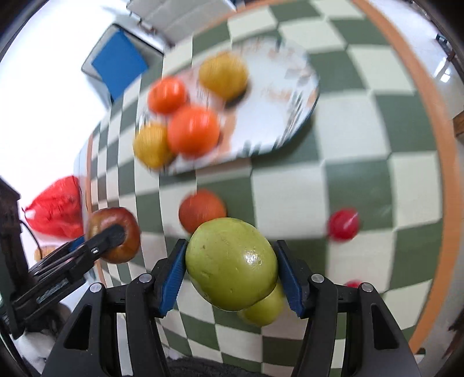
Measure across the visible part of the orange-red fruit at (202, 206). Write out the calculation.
True size ≈ 5.1 cm
Edge pixels: (179, 219), (220, 198)
Apparent size = sqrt((220 - 179)^2 + (219 - 198)^2) = 46 px
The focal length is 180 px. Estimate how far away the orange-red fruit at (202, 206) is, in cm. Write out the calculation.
Distance from the camera = focal length * true size / apparent size = 180 * 5.1 / 46 = 20.0 cm
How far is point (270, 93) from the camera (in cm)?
18.0
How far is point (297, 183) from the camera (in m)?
0.180
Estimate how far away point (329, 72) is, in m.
0.151
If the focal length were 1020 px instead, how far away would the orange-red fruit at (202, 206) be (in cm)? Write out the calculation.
Distance from the camera = focal length * true size / apparent size = 1020 * 5.1 / 46 = 113.1 cm
